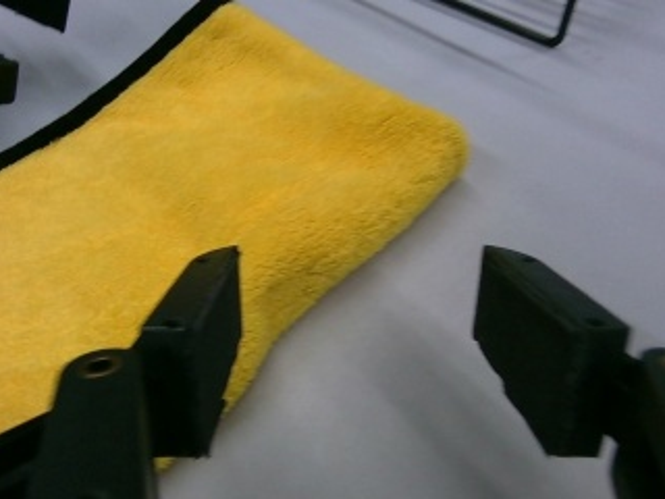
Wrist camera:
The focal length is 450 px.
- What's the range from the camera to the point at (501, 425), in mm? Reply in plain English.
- About 128 millimetres.
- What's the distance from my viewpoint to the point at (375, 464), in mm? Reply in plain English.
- I'd estimate 125 millimetres.
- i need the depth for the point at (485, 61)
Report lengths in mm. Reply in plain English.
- I'd estimate 215 millimetres.
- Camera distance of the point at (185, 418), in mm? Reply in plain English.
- I'd estimate 69 millimetres.
